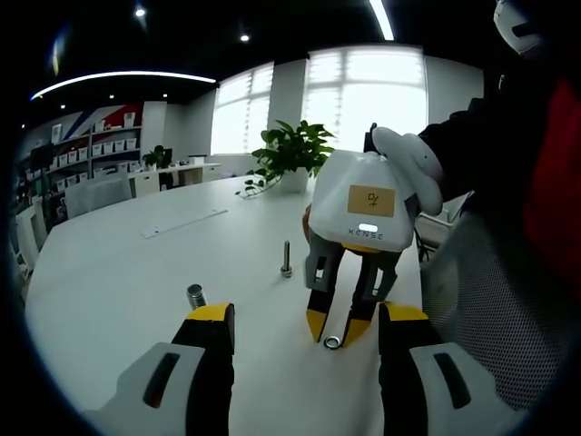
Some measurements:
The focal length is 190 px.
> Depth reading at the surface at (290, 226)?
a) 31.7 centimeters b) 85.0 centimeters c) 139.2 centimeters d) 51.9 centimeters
d
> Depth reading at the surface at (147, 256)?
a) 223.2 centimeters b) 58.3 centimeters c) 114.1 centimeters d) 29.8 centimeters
d
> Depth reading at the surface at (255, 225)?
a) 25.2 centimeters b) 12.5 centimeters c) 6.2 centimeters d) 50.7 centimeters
d
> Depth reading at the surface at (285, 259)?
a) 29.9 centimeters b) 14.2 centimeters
a
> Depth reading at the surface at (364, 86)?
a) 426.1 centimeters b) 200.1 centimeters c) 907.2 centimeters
b
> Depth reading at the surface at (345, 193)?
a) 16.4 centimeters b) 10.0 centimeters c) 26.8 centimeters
b
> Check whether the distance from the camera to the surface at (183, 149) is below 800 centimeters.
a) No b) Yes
b
